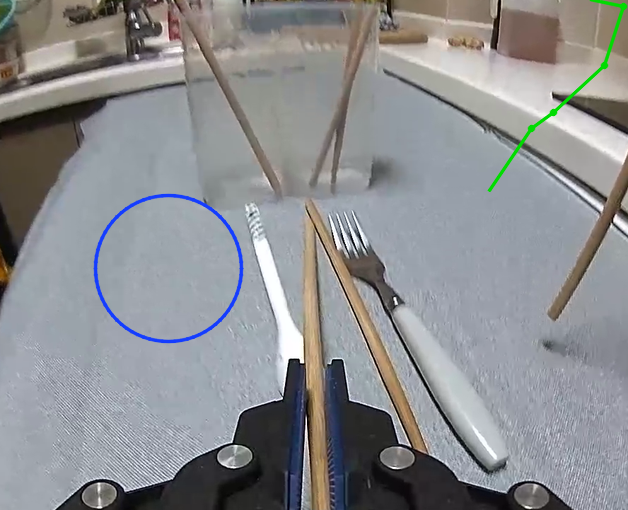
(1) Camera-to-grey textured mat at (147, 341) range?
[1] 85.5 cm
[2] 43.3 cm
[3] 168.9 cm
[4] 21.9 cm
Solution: [4]
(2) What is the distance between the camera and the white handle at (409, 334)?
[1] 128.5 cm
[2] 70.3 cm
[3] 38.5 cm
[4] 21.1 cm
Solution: [4]
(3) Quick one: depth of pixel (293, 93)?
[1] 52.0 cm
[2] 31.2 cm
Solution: [2]
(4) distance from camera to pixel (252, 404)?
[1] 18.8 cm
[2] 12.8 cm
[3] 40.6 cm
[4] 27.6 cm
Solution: [1]
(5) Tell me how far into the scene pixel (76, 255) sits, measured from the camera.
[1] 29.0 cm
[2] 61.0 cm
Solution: [1]
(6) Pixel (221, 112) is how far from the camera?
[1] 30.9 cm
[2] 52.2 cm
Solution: [1]
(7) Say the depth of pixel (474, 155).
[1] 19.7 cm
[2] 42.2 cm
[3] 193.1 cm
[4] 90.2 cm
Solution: [2]
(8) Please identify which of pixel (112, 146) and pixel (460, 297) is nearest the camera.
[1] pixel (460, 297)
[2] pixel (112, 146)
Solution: [1]
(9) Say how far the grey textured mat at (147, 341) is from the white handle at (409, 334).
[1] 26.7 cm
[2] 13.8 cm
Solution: [2]
